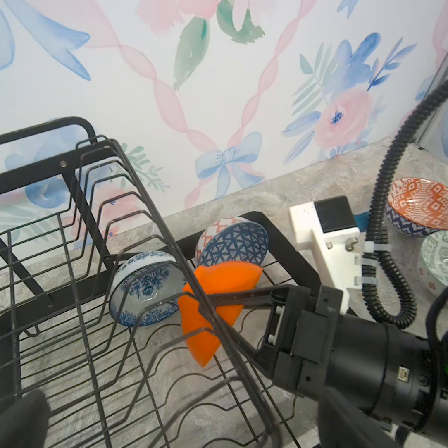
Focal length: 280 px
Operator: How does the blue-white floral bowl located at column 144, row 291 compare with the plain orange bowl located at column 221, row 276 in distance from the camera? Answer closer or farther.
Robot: farther
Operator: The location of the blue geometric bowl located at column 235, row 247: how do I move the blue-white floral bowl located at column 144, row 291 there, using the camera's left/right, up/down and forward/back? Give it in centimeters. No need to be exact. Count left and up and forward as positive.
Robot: -13, 6, -2
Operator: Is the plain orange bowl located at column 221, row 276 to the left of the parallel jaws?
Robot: no
